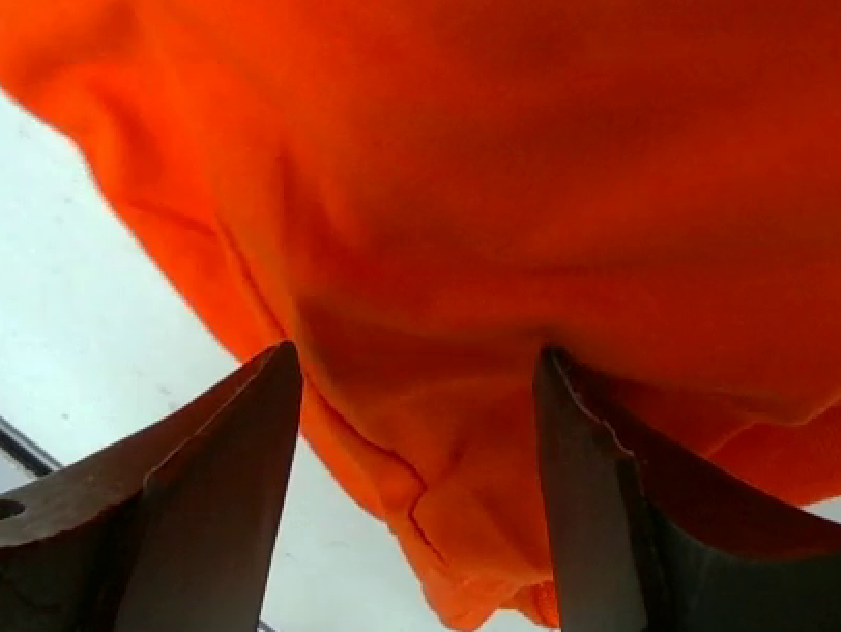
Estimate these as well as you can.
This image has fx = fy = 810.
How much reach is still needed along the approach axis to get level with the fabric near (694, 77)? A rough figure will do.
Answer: 7 millimetres
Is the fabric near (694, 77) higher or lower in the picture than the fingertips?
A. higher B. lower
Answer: A
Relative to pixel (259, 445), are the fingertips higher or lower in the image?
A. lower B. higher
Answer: B
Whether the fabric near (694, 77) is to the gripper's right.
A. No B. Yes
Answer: B
